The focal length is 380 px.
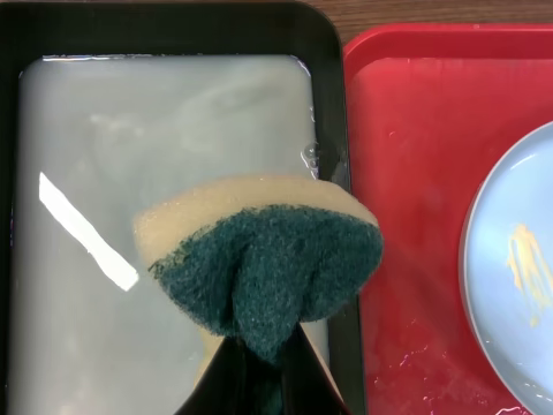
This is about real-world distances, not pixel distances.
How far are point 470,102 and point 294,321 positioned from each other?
0.699 feet

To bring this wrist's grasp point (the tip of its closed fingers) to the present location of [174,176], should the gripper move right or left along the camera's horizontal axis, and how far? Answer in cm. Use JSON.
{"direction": "left", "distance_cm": 5.5}

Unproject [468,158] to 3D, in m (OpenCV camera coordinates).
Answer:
(0.117, -0.030, 0.229)

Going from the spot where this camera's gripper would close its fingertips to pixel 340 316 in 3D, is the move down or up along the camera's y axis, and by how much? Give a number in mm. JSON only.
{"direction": "down", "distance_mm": 22}

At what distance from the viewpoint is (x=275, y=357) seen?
77 millimetres

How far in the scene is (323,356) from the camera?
207 millimetres

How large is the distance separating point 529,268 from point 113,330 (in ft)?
0.79

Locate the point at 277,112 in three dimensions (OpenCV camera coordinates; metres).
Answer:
(0.000, -0.056, 0.222)

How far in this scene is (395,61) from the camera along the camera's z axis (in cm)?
23.3

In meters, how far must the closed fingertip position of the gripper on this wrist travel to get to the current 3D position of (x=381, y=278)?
0.14

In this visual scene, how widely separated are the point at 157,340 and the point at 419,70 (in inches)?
8.75

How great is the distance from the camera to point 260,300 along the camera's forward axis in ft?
0.25

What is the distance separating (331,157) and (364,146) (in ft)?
0.11

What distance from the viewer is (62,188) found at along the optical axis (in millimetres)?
207

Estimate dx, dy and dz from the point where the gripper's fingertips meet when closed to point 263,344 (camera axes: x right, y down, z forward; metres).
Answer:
(0.000, -0.006, -0.019)

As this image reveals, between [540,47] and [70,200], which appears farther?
[540,47]

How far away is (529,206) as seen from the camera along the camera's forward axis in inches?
8.97

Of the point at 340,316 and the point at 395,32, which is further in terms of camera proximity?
the point at 395,32

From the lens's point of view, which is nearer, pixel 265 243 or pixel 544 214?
pixel 265 243

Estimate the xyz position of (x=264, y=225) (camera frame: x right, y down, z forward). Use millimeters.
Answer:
(-2, 4, 74)

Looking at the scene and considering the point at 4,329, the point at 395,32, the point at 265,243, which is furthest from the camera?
the point at 395,32

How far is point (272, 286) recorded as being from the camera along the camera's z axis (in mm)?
76

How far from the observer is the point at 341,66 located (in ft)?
0.62

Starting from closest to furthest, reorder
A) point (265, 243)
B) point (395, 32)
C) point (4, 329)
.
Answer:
point (265, 243) < point (4, 329) < point (395, 32)

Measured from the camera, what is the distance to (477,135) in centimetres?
23.1

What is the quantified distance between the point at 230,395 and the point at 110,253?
0.545ft

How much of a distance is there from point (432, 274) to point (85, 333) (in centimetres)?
19.7
